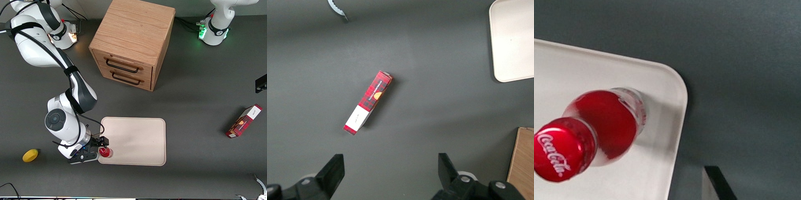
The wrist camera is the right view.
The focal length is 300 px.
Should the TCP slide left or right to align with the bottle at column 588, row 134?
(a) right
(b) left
(b)
